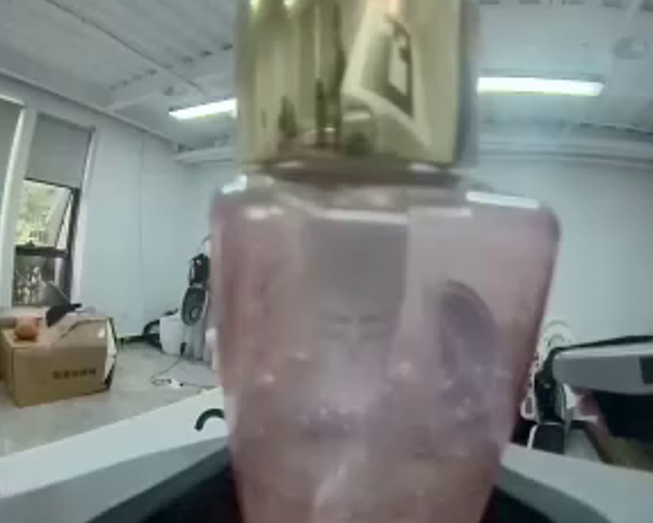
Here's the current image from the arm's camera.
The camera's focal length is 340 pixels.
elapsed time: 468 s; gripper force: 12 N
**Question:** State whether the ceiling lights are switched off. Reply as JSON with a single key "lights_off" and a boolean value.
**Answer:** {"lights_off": false}

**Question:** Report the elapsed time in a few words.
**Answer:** 468 s

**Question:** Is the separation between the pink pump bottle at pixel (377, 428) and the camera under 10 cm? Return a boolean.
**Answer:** True

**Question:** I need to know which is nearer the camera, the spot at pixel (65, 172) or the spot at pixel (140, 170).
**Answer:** The spot at pixel (65, 172)

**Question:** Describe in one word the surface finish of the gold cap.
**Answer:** Shiny

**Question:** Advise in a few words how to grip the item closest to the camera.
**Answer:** Firmly but gently, keeping it upright.

